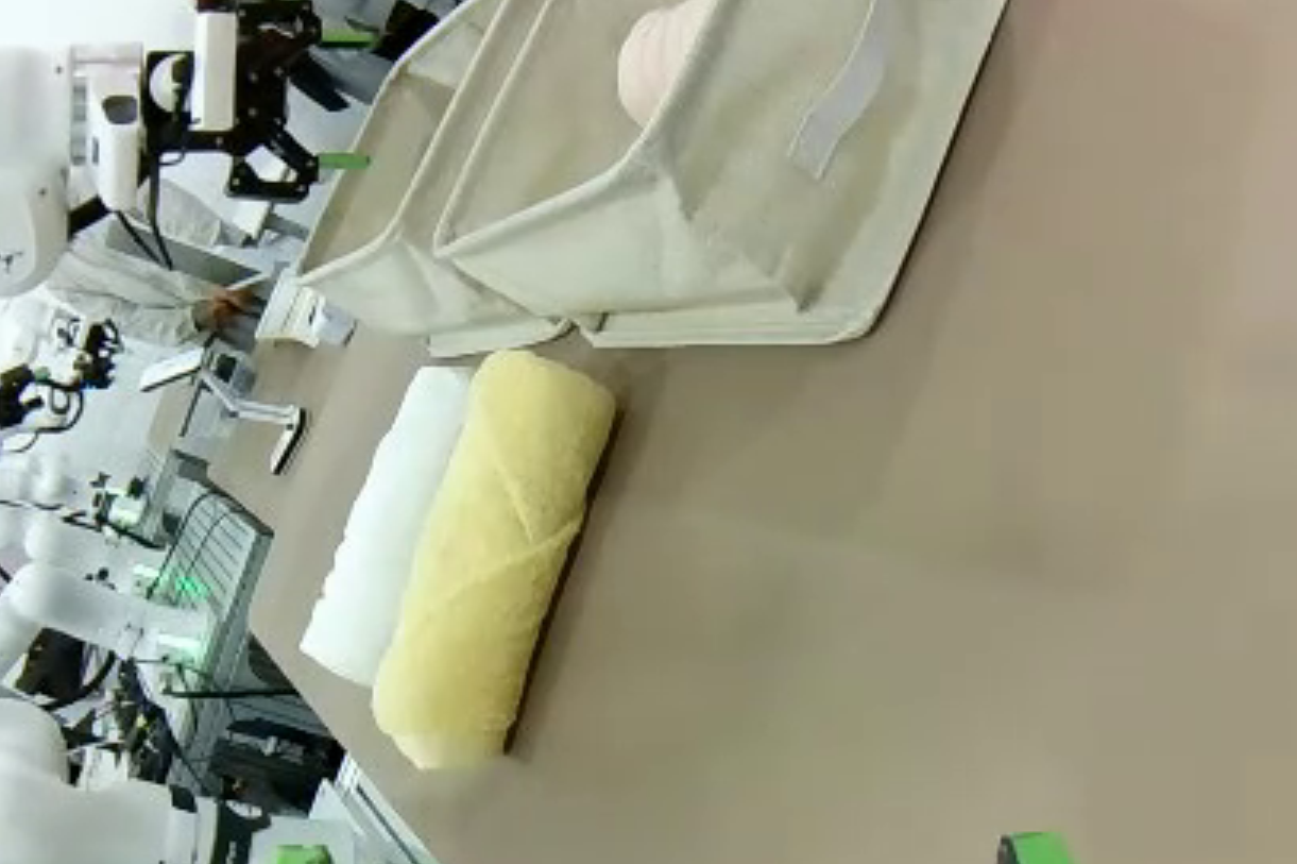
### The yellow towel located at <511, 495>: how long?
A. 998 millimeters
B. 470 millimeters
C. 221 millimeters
C

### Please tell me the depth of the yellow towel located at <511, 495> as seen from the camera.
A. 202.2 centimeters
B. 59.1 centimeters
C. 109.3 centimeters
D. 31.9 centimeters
B

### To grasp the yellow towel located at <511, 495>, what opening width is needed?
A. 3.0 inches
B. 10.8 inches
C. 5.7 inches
A

